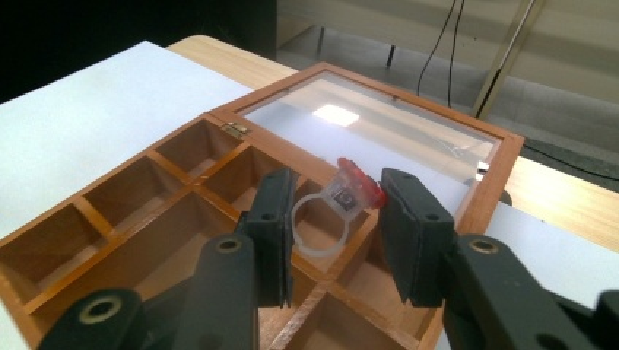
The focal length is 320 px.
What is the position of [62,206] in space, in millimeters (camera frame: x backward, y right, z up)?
(-232, -182, -23)

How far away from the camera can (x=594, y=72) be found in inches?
44.03

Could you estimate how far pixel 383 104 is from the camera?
36.9cm

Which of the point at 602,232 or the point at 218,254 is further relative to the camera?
the point at 602,232

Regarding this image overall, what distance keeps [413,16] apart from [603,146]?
982 millimetres

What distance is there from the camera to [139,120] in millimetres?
379

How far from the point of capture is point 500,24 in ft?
3.80

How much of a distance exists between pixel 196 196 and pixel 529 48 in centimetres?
137.7

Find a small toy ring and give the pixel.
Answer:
(329, 219)

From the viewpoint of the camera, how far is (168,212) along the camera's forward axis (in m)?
0.23

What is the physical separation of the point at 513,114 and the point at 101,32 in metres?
1.65

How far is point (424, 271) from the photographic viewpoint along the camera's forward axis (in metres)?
0.07

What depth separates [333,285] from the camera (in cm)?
19.0

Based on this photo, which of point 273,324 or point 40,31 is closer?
point 273,324

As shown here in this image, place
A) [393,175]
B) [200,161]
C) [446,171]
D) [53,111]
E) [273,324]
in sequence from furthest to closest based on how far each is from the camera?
[53,111] > [200,161] > [446,171] > [273,324] > [393,175]

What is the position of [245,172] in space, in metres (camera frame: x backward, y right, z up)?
(-0.289, -0.057, 0.002)

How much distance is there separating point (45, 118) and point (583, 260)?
574 mm

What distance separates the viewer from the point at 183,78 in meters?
0.44

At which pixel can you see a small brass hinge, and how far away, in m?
[235, 129], 0.291 m
